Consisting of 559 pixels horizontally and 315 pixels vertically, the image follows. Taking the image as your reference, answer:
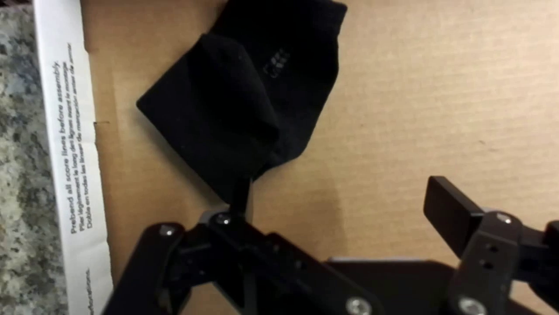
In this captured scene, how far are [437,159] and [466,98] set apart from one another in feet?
0.14

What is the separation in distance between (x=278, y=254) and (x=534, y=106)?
21.4cm

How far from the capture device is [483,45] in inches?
8.24

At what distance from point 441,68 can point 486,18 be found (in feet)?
0.15

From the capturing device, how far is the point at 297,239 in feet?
0.67

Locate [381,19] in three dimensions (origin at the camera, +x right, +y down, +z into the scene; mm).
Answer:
(64, -89, 206)

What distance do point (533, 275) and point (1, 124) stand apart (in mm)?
282

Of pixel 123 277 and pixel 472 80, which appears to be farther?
pixel 472 80

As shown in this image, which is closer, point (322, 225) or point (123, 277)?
point (123, 277)

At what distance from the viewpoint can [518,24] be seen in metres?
0.21

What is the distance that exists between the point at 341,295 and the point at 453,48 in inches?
7.72

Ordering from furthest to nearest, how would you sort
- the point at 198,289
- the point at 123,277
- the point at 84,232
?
1. the point at 198,289
2. the point at 84,232
3. the point at 123,277

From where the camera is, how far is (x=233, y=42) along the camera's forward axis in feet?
0.62

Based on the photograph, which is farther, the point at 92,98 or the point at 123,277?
the point at 92,98

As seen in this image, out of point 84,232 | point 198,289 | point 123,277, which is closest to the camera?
point 123,277

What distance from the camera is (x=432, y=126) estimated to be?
20.7cm

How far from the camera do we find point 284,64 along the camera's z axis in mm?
196

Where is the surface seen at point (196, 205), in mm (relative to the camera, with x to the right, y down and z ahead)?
(-53, 29, 199)

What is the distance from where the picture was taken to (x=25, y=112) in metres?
0.20

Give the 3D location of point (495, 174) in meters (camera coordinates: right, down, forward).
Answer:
(0.139, 0.011, 0.208)

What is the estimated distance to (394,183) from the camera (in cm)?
20.5

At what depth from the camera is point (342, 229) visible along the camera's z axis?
20.4 centimetres

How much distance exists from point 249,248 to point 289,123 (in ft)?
0.37
